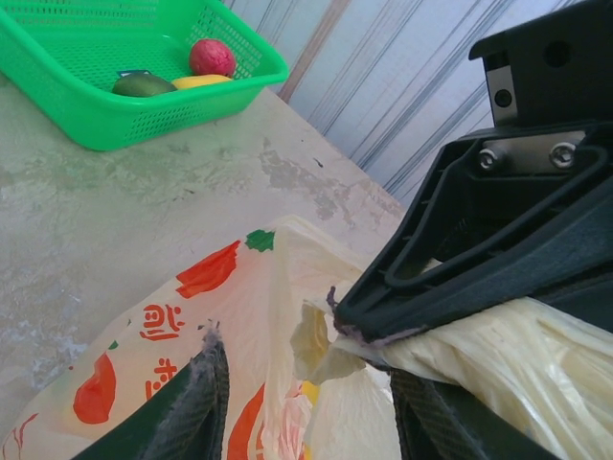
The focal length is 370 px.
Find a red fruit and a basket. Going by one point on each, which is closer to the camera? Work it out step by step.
Red fruit: pixel (212, 57), depth ~ 56.5 cm
Basket: pixel (64, 48), depth ~ 47.8 cm
Comparison: 47.8 < 56.5
Answer: basket
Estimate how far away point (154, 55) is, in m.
0.58
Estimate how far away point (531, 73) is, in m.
0.12
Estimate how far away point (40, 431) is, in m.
0.22
